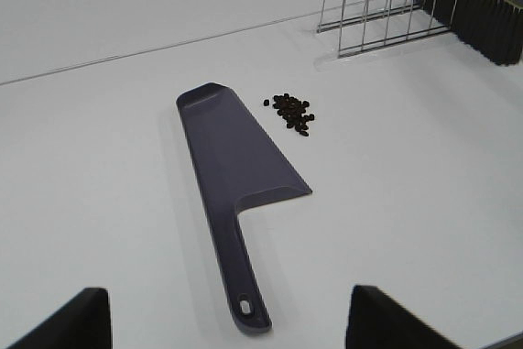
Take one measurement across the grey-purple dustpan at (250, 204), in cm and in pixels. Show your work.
Physical span ≈ 11.7 cm
Edges: (206, 216), (311, 189)
Span in pixels = √((311 − 206)² + (216 − 189)²) = 108 px
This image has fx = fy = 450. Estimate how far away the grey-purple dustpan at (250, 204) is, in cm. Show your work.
Depth = focal length × physical span ÷ span in pixels = 450 × 11.7 ÷ 108 = 48.8 cm
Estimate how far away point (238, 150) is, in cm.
53.2
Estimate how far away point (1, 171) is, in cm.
54.6
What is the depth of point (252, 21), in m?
0.735
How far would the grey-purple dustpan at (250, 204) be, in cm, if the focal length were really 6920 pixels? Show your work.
Depth = focal length × physical span ÷ span in pixels = 6920 × 11.7 ÷ 108 = 749.7 cm
